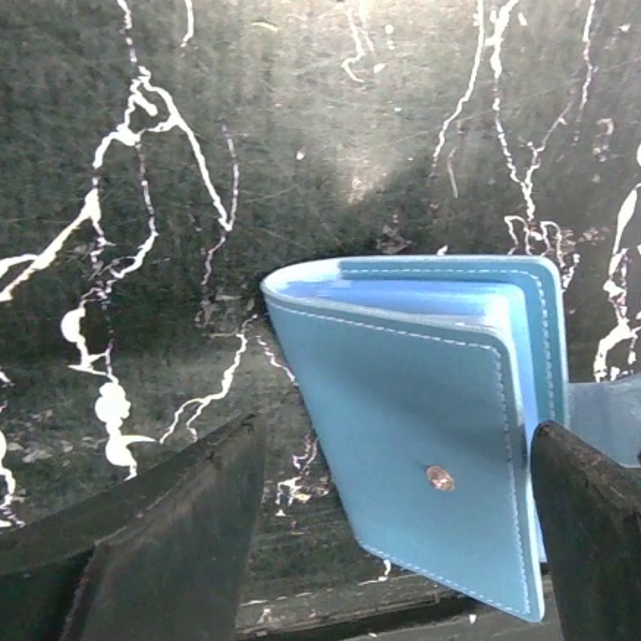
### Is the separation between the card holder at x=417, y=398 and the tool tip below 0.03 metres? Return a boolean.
True

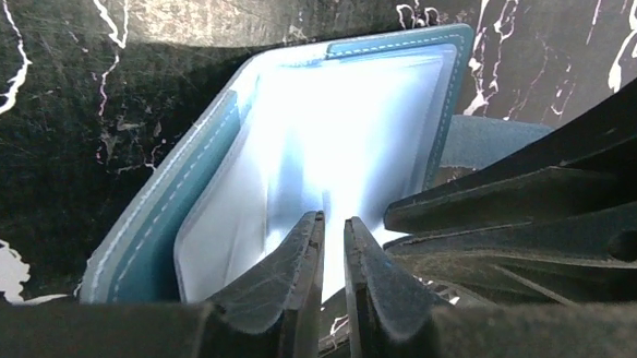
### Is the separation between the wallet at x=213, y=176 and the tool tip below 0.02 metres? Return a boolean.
False

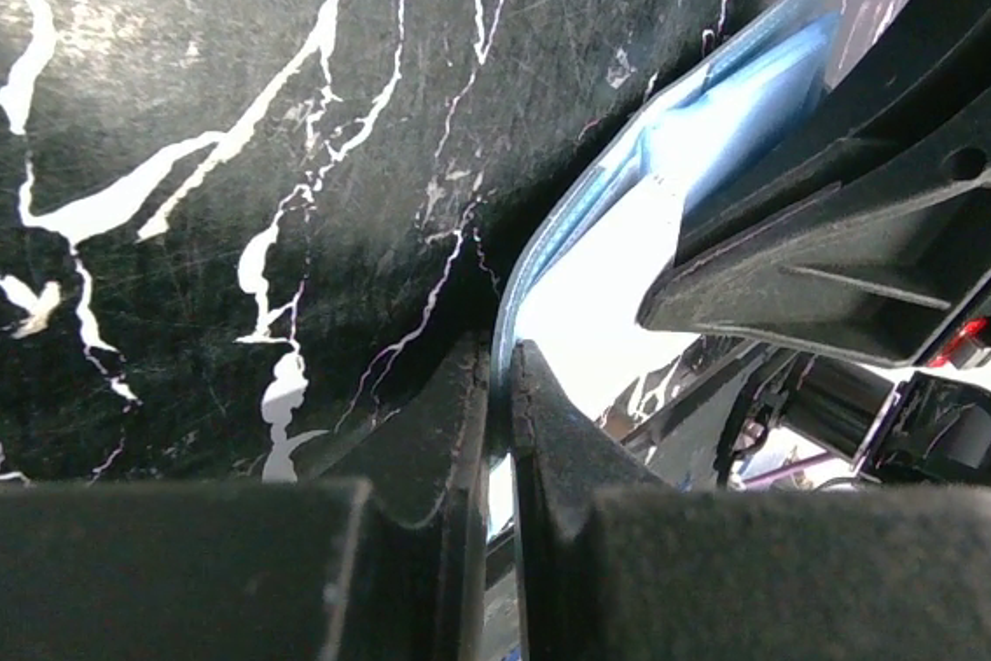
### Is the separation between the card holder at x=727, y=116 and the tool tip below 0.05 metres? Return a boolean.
False

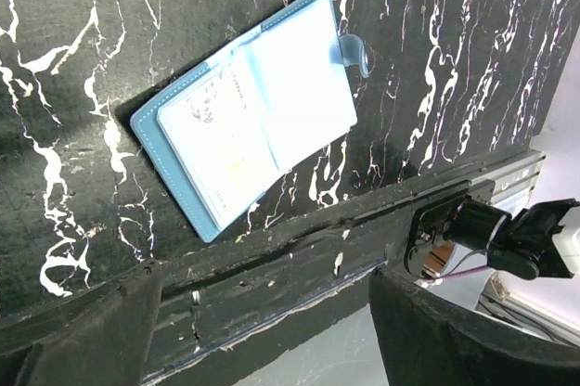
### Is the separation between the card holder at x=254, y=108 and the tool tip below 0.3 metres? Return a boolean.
True

